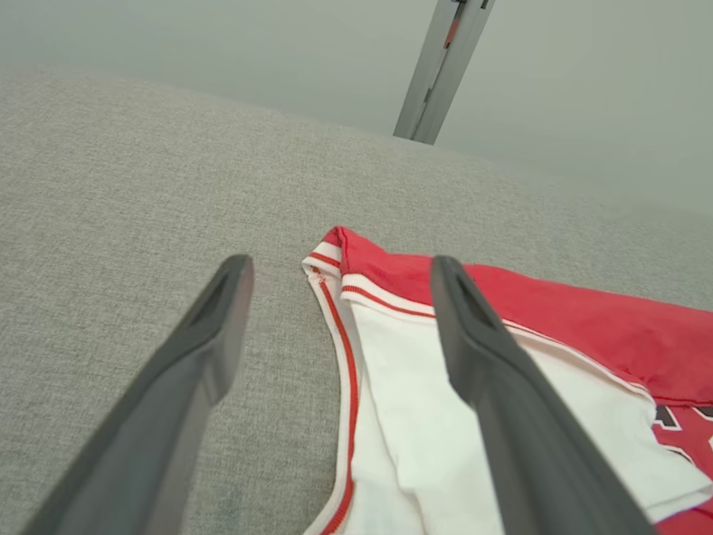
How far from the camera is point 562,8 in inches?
25.04

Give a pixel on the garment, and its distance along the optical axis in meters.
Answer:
(655, 360), 0.253 meters

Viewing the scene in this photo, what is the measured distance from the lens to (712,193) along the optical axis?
86.7 cm

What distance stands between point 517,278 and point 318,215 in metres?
0.129

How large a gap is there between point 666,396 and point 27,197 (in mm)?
370

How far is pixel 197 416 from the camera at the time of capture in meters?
0.073

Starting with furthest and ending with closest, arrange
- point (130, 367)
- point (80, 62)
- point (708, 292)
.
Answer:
point (80, 62) > point (708, 292) > point (130, 367)

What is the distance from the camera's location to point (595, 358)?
0.789 ft

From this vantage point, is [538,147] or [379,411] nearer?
[379,411]

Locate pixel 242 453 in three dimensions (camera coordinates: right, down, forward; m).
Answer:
(-0.045, 0.073, 0.173)

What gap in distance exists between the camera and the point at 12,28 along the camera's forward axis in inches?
22.93

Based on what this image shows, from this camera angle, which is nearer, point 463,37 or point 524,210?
point 524,210

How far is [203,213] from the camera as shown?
0.260m

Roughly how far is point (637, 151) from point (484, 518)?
836 millimetres

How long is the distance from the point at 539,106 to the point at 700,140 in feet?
1.050

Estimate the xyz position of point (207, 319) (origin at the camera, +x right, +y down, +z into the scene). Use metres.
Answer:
(-0.028, 0.010, 0.083)

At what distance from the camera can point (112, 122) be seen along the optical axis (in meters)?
0.315

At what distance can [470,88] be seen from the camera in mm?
703
